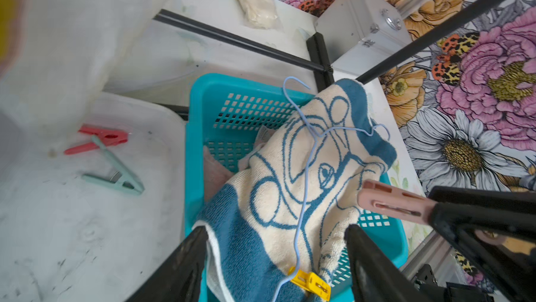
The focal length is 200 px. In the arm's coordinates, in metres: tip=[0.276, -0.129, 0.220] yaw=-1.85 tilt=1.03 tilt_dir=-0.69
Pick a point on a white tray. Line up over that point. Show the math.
White tray: at (88, 238)
Going straight down, the gripper lands at: (216, 231)
Gap right in the picture ~ -0.093 m
Gap up in the picture ~ -0.008 m
Picture right, in the arm's axes = (cos(yaw), sin(yaw)) = (cos(-1.85), sin(-1.85)) = (-0.276, -0.961)
Picture up, in the arm's axes = (-sin(yaw), cos(yaw)) = (0.961, -0.276)
Move = gap right * picture right + gap up * picture up = -0.093 * (-0.276, -0.961) + (-0.008) * (0.961, -0.276) = (0.018, 0.092) m
Target = tip + move = (0.276, -0.129) + (0.018, 0.092) = (0.294, -0.037) m
Distance to move = sqrt(0.018**2 + 0.092**2) = 0.094 m
Lined up already (within 0.02 m)? 0.094 >= 0.02, so no
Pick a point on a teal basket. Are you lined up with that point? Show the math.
Teal basket: at (234, 105)
Going straight down, the gripper lands at: (216, 231)
Gap right in the picture ~ 0.025 m
Gap up in the picture ~ 0.146 m
Picture right, in the arm's axes = (cos(yaw), sin(yaw)) = (cos(-1.85), sin(-1.85)) = (-0.276, -0.961)
Picture up, in the arm's axes = (-sin(yaw), cos(yaw)) = (0.961, -0.276)
Move = gap right * picture right + gap up * picture up = 0.025 * (-0.276, -0.961) + 0.146 * (0.961, -0.276) = (0.133, -0.064) m
Target = tip + move = (0.276, -0.129) + (0.133, -0.064) = (0.409, -0.193) m
Distance to move = sqrt(0.133**2 + (-0.064)**2) = 0.148 m
Lined up (within 0.02 m)? 0.148 >= 0.02, so no
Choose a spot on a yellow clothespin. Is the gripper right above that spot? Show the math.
Yellow clothespin: at (307, 281)
Going straight down, the gripper lands at: (216, 231)
Gap right in the picture ~ 0.086 m
Gap up in the picture ~ -0.040 m
Picture right, in the arm's axes = (cos(yaw), sin(yaw)) = (cos(-1.85), sin(-1.85)) = (-0.276, -0.961)
Picture up, in the arm's axes = (-sin(yaw), cos(yaw)) = (0.961, -0.276)
Move = gap right * picture right + gap up * picture up = 0.086 * (-0.276, -0.961) + (-0.040) * (0.961, -0.276) = (-0.062, -0.072) m
Target = tip + move = (0.276, -0.129) + (-0.062, -0.072) = (0.214, -0.201) m
Distance to move = sqrt((-0.062)**2 + (-0.072)**2) = 0.095 m
Lined up (within 0.02 m)? 0.095 >= 0.02, so no
